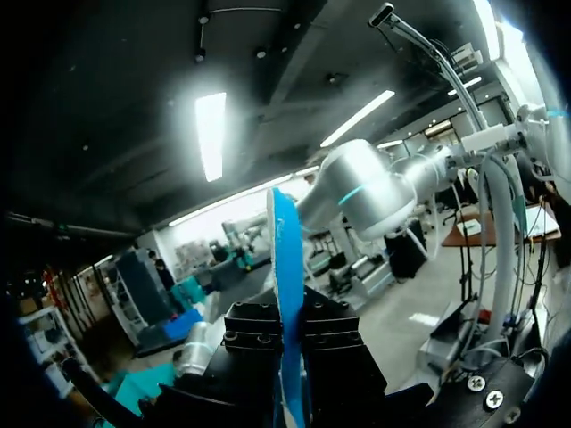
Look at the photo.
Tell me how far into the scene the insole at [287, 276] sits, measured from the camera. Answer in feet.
0.3
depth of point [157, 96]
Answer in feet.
5.0
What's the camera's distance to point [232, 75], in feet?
6.0
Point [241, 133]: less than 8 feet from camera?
No
